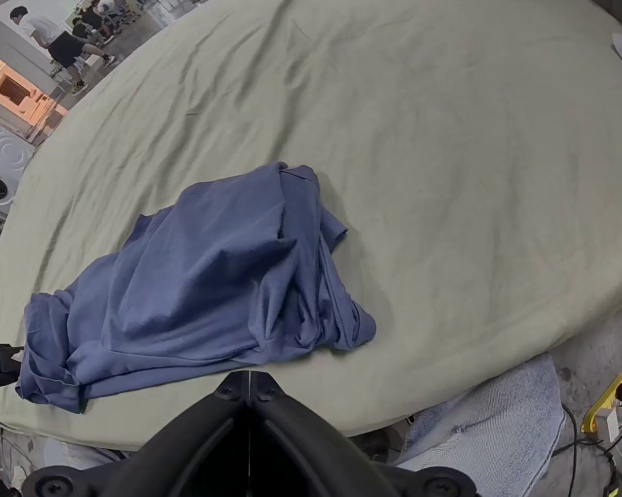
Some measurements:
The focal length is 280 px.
the surface at (40, 77) distance from viewpoint - 3.546 m
Euclidean the blue short-sleeved shirt at (201, 285)–the surface at (143, 53) - 0.894 m
the surface at (304, 434) distance from the surface at (261, 293) - 0.099 m
distance camera to the blue short-sleeved shirt at (201, 285) - 0.165 m
nearer of the surface at (143, 53) and the surface at (252, 227) - the surface at (252, 227)
the surface at (478, 395) or the surface at (146, 150) in front - the surface at (478, 395)
viewer distance to the surface at (261, 293) - 0.158 m
